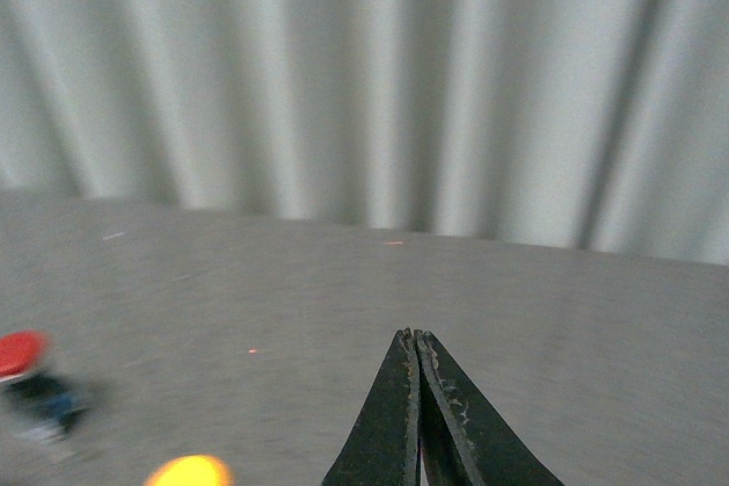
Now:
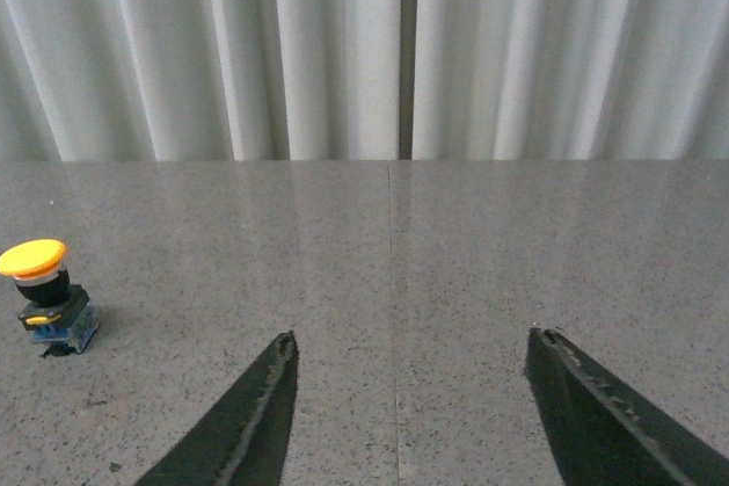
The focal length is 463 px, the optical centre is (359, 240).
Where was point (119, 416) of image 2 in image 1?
out of view
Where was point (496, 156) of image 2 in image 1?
[703, 261]
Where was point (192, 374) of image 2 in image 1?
out of view
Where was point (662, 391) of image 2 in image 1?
out of view
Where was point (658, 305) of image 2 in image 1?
out of view
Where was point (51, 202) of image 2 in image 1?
[177, 279]
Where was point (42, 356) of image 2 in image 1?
out of view
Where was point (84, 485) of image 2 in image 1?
out of view
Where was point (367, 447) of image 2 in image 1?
out of view
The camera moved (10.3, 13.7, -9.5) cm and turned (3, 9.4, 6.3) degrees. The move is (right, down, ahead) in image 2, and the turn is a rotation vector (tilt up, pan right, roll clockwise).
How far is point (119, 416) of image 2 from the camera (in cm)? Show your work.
In image 1: out of view, so can't triangulate
Depth by eye ~ 27.6 cm
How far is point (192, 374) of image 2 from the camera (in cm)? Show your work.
In image 1: out of view, so can't triangulate
Depth by eye ~ 30.6 cm
